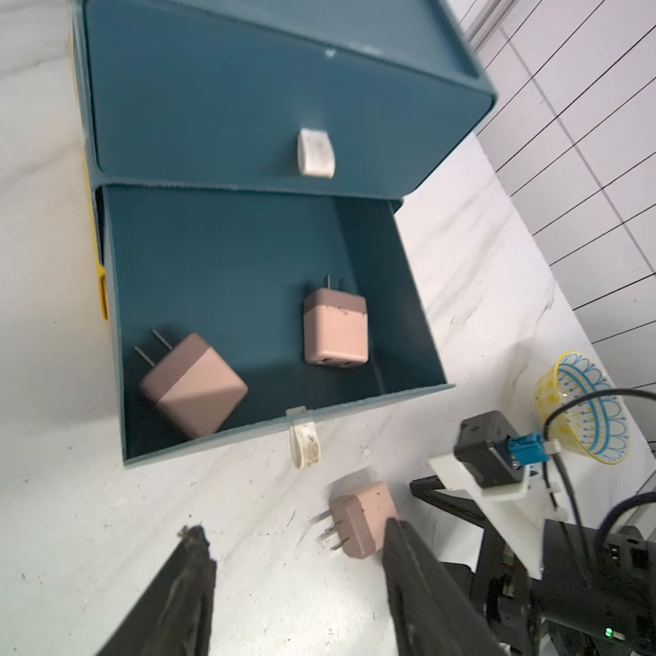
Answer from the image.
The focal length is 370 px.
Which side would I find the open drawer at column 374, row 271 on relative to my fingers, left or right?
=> Confirmed: right.
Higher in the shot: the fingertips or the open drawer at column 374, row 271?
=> The open drawer at column 374, row 271 is higher in the shot.
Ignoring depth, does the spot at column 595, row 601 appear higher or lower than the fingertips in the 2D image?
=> In the 2D image, the spot at column 595, row 601 appears lower than the fingertips.
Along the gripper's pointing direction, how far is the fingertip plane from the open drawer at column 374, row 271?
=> Looks like 0.202 metres.
